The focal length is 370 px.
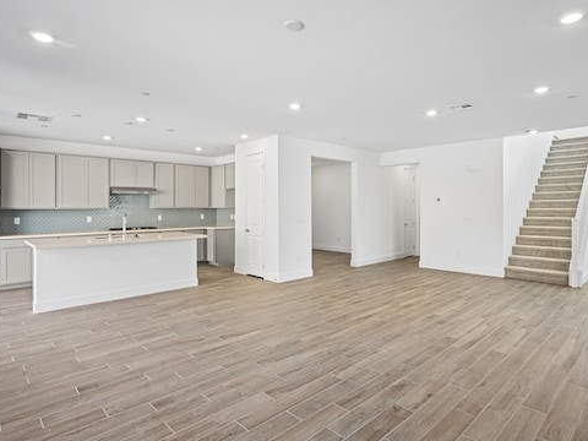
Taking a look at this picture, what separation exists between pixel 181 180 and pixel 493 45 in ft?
23.5

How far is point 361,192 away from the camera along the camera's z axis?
8.19m

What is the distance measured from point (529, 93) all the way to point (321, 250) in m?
7.43

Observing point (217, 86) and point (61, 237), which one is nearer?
point (217, 86)

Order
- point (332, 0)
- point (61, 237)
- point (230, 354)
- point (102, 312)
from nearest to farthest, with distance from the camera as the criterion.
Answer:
point (332, 0) → point (230, 354) → point (102, 312) → point (61, 237)

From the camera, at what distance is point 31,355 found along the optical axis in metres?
3.41

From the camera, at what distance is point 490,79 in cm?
363

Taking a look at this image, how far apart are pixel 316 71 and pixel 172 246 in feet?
12.6

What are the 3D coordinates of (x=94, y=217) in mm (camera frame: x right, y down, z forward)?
(-4023, -63, 7648)

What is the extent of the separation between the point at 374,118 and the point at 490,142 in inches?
116

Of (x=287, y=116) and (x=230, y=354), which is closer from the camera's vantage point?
(x=230, y=354)

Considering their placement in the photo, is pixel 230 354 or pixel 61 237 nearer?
pixel 230 354

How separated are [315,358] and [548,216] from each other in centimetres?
662

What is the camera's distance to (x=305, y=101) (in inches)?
174

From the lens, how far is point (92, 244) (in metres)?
5.08

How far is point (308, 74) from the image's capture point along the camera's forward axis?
352cm

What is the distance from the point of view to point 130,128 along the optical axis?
19.5 ft

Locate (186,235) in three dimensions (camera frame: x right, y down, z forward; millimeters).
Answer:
(-1722, 247, 6044)

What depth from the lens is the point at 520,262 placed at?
665 cm

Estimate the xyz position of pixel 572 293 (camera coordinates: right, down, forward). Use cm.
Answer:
(420, 110, 542)

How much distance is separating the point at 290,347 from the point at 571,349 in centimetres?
261

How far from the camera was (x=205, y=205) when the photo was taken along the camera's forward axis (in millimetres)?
9143

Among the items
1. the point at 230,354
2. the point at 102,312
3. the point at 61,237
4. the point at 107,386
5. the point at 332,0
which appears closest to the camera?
the point at 332,0
